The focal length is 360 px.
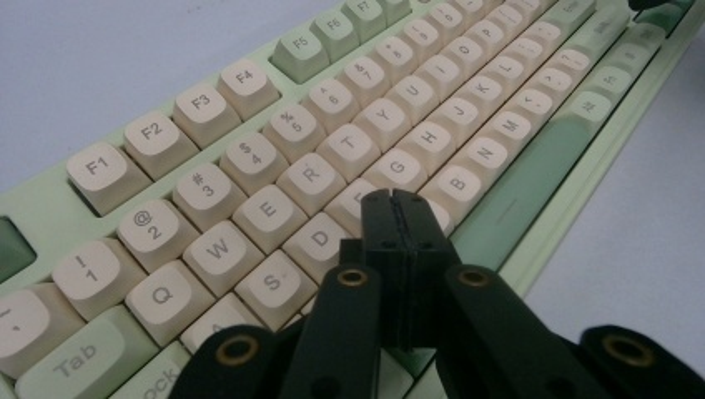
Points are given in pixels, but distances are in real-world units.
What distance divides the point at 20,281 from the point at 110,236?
0.079ft

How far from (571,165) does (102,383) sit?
16.4 cm

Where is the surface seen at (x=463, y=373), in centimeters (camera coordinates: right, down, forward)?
(2.0, 3.1, 6.5)

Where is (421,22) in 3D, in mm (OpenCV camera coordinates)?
(31, -80, 163)

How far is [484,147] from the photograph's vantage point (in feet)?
0.442

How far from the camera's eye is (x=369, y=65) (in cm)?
14.6

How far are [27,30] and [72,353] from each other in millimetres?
202

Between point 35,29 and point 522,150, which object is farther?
point 35,29

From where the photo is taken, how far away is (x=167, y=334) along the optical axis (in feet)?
0.317

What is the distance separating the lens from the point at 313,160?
4.91 inches

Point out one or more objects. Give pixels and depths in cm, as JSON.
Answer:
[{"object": "letter keys", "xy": [333, 150], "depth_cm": 12.7}]

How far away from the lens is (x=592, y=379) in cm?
4.6

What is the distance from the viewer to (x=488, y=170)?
12.9 cm

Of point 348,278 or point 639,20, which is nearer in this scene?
point 348,278

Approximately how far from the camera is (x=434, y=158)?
13.1 centimetres

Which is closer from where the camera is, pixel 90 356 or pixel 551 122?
pixel 90 356

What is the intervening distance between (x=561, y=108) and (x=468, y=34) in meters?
0.054

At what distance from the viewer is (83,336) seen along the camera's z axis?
9.2 centimetres
